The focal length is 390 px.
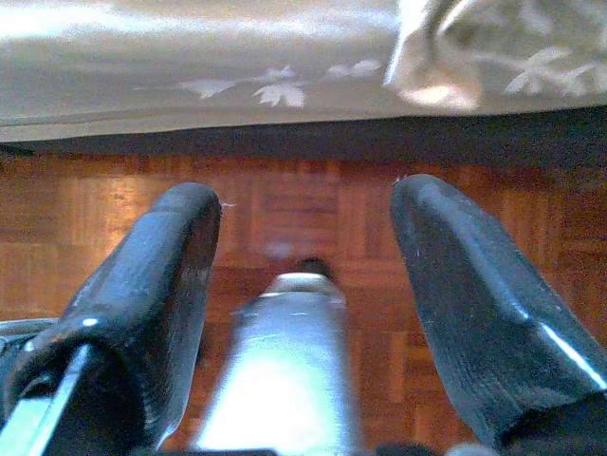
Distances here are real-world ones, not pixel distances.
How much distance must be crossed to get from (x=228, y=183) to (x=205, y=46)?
39.1cm

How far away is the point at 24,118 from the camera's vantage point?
0.46 meters

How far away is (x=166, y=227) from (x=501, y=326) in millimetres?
59

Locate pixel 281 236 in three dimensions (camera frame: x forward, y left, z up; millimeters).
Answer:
(701, 35, -20)

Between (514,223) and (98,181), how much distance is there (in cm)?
77.3

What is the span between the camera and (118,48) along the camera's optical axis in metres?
0.32

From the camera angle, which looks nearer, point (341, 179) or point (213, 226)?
point (213, 226)

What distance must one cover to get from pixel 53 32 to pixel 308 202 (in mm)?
464

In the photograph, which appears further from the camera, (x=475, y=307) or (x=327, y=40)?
(x=327, y=40)

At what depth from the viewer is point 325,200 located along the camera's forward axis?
2.304ft

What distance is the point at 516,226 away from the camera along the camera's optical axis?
686mm

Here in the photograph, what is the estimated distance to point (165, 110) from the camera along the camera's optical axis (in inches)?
17.34

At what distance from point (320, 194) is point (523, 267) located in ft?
2.12

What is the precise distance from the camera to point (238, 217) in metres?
0.70

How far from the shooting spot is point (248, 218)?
700 millimetres

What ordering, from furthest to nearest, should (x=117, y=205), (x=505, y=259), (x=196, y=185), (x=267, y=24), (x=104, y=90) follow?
1. (x=117, y=205)
2. (x=104, y=90)
3. (x=267, y=24)
4. (x=196, y=185)
5. (x=505, y=259)

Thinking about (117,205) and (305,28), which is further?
(117,205)

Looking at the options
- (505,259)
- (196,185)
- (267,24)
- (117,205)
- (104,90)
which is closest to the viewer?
(505,259)

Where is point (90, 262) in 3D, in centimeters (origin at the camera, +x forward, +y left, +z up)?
(70.8, 39.3, -7.0)

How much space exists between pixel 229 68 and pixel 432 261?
12.97 inches

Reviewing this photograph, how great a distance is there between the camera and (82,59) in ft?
1.10

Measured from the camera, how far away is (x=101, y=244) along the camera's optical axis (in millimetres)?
706

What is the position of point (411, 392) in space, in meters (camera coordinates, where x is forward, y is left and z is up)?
(0.698, -0.207, -0.311)
